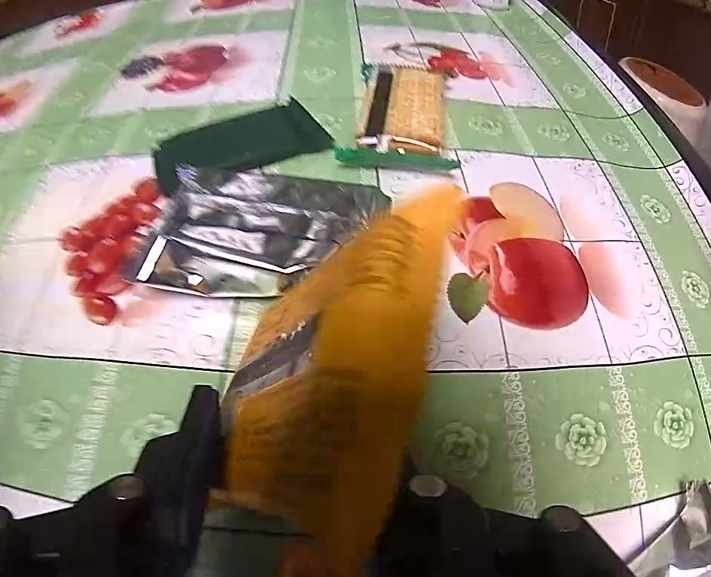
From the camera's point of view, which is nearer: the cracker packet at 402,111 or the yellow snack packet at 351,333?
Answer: Closer: the yellow snack packet
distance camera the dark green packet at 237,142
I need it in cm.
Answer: About 24.1 cm from the camera.
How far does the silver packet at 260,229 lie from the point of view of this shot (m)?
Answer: I'd say 0.176 m.
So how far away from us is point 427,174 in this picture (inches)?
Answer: Around 9.3 in.
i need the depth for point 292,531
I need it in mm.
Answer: It's roughly 130 mm from the lens.
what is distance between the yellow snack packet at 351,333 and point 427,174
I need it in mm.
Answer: Around 167 mm, point to point.
